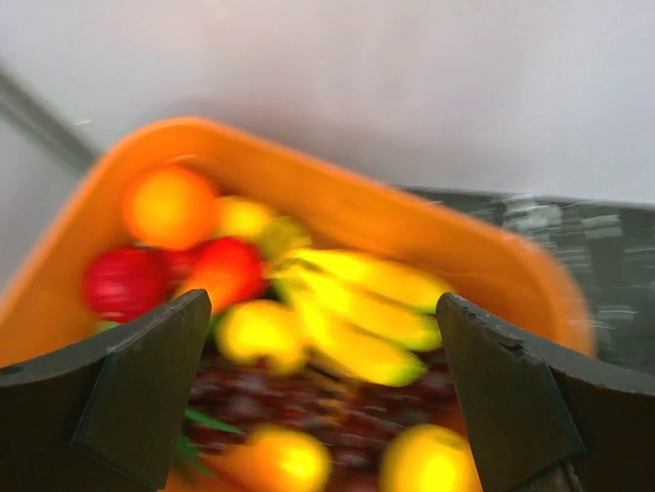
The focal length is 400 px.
How far into the scene is point (515, 129), counting from the camera? Give it in cm. Format: JSON
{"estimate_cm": 36.5}

how far away is point (158, 239) from the camera in this shot
Give it in cm. Format: JSON
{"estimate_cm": 33.5}

Depth check: which is nearer the camera, point (411, 173) or point (172, 379)? Format: JSON
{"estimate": "point (172, 379)"}

If I'm looking through this camera, how far away is point (582, 371)? Give it in cm. Format: JSON
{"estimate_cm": 7.6}

If I'm looking through this camera, how far away is point (153, 92)? Give it in cm. Format: JSON
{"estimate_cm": 37.2}

please estimate depth for point (441, 387)
Give it in cm. Format: JSON
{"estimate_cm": 33.4}

